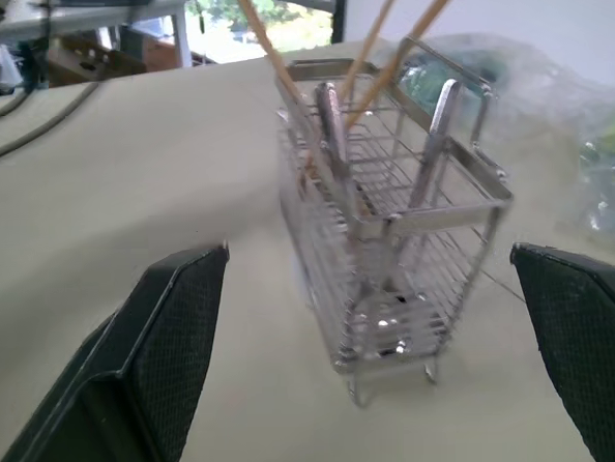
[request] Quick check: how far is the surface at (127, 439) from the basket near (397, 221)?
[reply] 5.5in.
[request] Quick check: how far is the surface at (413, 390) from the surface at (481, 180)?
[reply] 5.6in.
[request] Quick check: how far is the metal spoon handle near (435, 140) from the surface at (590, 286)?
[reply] 6.7in.
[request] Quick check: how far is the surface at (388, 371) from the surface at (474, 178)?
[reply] 5.6in.
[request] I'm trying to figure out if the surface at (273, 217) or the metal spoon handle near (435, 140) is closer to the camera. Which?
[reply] The metal spoon handle near (435, 140).
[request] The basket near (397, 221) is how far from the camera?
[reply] 7.0in.
